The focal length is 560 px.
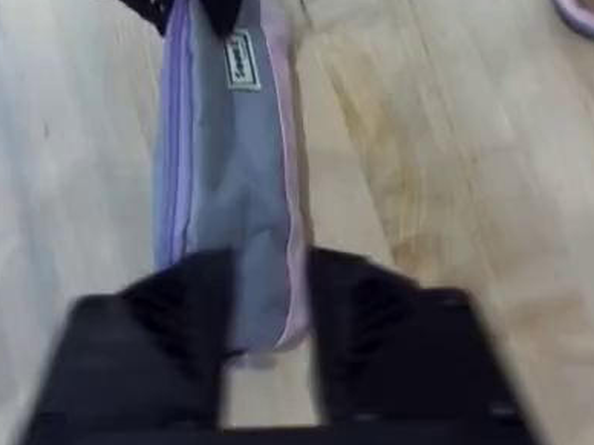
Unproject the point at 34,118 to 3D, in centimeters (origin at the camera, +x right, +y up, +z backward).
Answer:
(-20.0, 7.9, -41.5)

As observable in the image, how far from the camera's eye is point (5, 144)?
0.419 meters

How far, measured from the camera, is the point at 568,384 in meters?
0.317

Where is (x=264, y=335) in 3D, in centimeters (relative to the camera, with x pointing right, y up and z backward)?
(-1.8, -6.2, -30.5)

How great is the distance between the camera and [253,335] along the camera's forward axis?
0.985 feet

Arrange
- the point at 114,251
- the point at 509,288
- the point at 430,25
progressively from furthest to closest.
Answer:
the point at 114,251 → the point at 430,25 → the point at 509,288

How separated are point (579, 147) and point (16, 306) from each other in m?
0.389

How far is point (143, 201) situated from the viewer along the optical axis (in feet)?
1.270

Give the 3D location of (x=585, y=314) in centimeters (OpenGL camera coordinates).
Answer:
(15.9, -5.1, -31.8)

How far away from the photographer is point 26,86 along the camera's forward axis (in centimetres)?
41.9

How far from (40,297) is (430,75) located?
12.19 inches

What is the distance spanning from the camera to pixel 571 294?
321 millimetres

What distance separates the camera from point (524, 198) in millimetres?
332

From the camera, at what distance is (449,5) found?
1.159ft

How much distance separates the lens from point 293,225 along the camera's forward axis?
12.52 inches

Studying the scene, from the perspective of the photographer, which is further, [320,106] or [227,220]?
[320,106]

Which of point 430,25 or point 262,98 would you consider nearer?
point 262,98

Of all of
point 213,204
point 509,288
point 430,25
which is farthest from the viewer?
point 430,25

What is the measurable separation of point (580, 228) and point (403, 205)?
0.098 meters

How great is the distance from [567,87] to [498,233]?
94mm

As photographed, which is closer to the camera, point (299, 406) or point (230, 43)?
point (230, 43)

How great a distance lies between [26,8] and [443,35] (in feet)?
1.039

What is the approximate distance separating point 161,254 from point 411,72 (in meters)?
0.195
